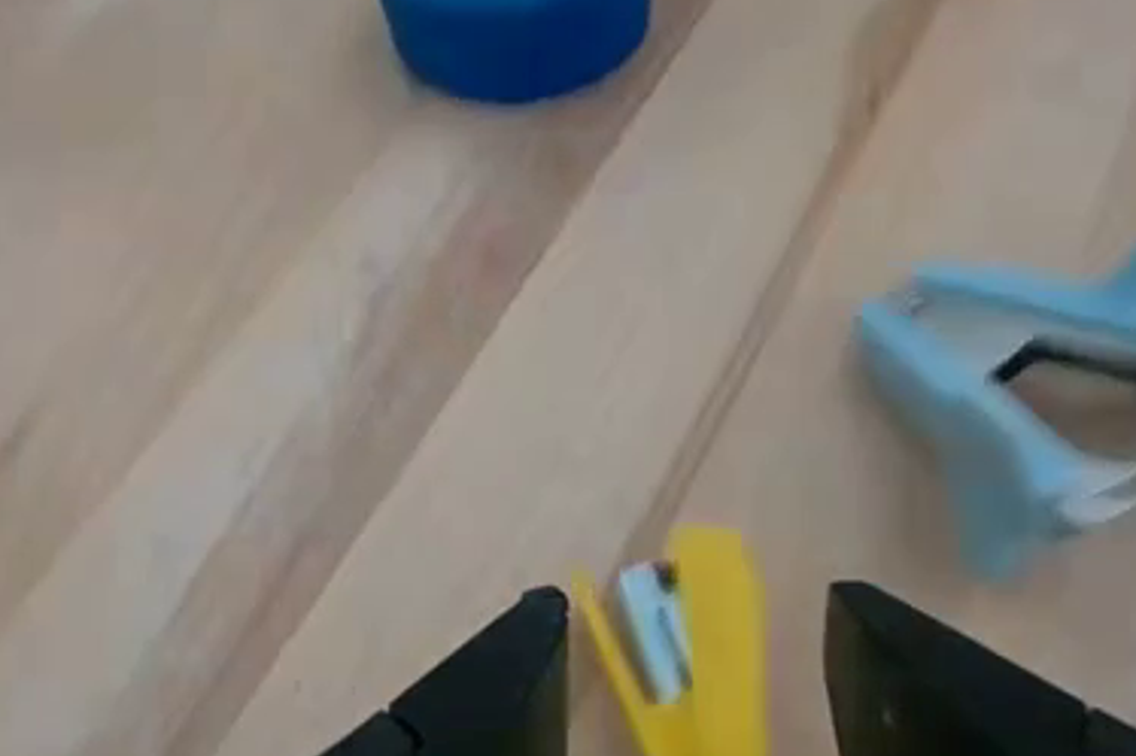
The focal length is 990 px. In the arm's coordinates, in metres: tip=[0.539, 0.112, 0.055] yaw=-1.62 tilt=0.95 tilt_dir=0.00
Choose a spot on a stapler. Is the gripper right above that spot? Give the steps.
Stapler: at (684, 660)
Where the gripper would land: (692, 706)
Offset right in the image: about -0.001 m
Offset up in the image: about 0.007 m
Image right, in the arm's axes = (cos(yaw), sin(yaw)) = (cos(-1.62), sin(-1.62)) = (-0.049, -0.999)
Image up, in the arm's axes = (-sin(yaw), cos(yaw)) = (0.999, -0.049)
Move = offset right * image right + offset up * image up = -0.001 * (-0.049, -0.999) + 0.007 * (0.999, -0.049) = (0.007, 0.001) m
Goal = tip + move = (0.539, 0.112) + (0.007, 0.001) = (0.546, 0.113) m
Distance to move = sqrt(0.007^2 + 0.001^2) = 0.007 m
Lined up (within 0.02 m)? 0.007 < 0.02, so yes
